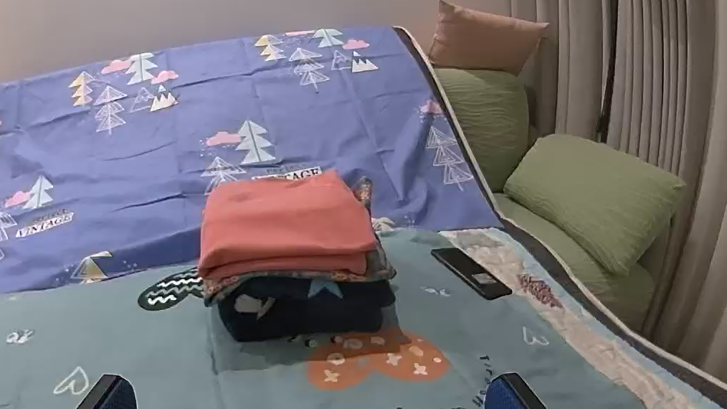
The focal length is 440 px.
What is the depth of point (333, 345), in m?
0.500
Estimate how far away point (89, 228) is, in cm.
90.7
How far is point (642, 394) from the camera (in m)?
0.462
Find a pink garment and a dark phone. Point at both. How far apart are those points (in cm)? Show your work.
Pink garment: pixel (310, 223), depth: about 52.4 cm
Dark phone: pixel (453, 258), depth: about 78.5 cm
Difference in the image plane: about 26.7 cm
Depth difference = 78.5 - 52.4 = 26.1 cm
Total distance = sqrt(difference in the image plane^2 + depth difference^2) = sqrt(26.7^2 + 26.1^2) = 37.3 cm
